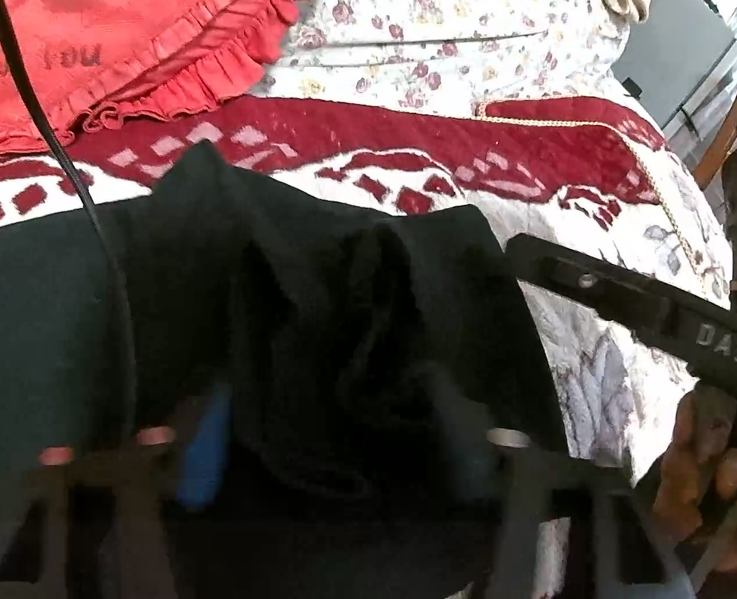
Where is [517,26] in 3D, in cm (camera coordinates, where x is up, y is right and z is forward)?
(40.0, 23.9, 38.6)

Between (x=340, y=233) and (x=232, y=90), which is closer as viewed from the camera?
(x=340, y=233)

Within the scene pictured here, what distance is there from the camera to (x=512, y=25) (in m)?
0.383

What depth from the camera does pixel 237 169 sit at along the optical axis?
16.0cm

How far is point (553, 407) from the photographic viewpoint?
6.07 inches

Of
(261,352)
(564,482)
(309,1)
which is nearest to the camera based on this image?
(564,482)

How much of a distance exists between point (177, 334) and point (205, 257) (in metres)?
0.033

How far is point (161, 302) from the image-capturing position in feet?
0.378

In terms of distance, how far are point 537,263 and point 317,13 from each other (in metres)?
0.342

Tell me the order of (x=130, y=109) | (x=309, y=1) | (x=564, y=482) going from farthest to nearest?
1. (x=309, y=1)
2. (x=130, y=109)
3. (x=564, y=482)

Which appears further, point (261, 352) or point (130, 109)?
point (130, 109)

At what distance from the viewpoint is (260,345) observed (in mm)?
125

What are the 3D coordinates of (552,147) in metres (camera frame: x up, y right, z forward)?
(0.187, 0.237, 0.381)

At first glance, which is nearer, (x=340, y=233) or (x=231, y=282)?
(x=231, y=282)

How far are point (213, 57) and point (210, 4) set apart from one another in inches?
1.82

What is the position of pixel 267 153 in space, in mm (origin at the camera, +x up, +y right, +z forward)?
(90, -61, 202)

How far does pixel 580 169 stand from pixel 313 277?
0.408m

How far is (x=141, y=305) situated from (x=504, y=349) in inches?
5.98

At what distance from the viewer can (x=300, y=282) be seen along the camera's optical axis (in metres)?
0.134

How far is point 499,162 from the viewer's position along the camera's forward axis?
0.319 m

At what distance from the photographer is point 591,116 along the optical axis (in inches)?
16.08

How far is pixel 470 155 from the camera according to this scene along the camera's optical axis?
0.312 metres

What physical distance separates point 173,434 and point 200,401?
0.59 inches
